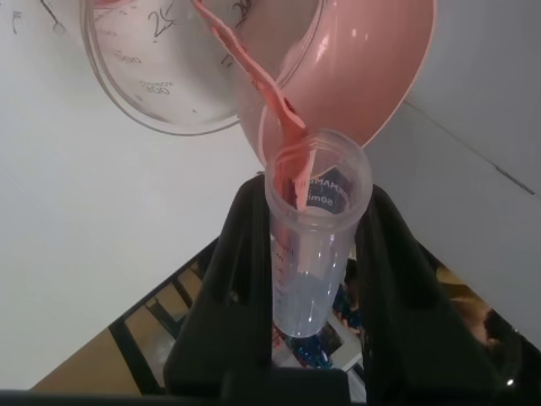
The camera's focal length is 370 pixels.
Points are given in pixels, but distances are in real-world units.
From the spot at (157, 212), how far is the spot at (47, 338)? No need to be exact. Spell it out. sixteen centimetres
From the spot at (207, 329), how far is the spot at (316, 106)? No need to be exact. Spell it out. twenty-six centimetres
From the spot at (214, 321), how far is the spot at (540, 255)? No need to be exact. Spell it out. forty-eight centimetres
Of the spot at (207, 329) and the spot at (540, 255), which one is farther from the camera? the spot at (540, 255)
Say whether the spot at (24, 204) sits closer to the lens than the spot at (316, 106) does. yep
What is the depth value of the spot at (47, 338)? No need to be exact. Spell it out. thirty-four centimetres
